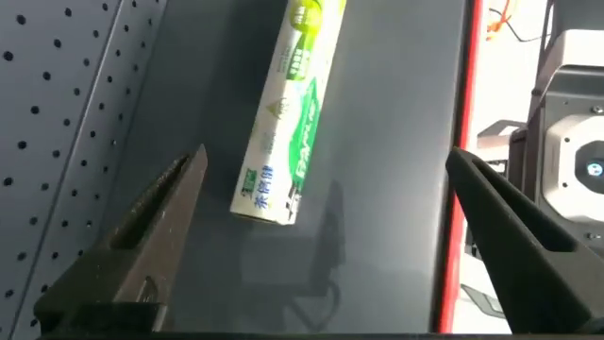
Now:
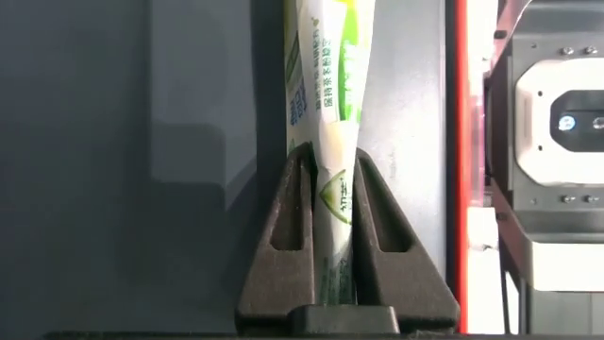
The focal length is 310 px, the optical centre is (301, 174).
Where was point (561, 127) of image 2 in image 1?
[590, 172]
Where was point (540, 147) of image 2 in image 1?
[564, 184]
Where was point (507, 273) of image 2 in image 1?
hidden
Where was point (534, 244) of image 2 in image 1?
hidden
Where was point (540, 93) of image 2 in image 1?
[567, 140]
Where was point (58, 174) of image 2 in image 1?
[221, 113]
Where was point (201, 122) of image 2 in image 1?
hidden
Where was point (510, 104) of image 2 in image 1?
[540, 147]
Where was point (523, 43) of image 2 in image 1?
[555, 100]
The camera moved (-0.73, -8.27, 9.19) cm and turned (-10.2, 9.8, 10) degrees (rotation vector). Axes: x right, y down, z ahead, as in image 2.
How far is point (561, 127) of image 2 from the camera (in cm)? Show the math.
Same point in image 1: (590, 172)
Lens distortion: small
Without the rotation = (590, 172) rotated by (10.2, -9.8, -10) degrees = (502, 79)
Parallax in x = 502 - 561 = -59 px
Pixels from centre = 502 - 301 = 201 px
Depth = (focal length * move right - pixels from centre * move ahead) / parallax = (310 * (-0.73) - 201 * 9.19) / (-59) = (-226.3 - 1847.19) / (-59) = -2073.49 / (-59) = 35.1 cm
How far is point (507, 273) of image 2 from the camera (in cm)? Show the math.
Same point in image 1: hidden, so can't triangulate
Depth by eye ~ 36.5 cm
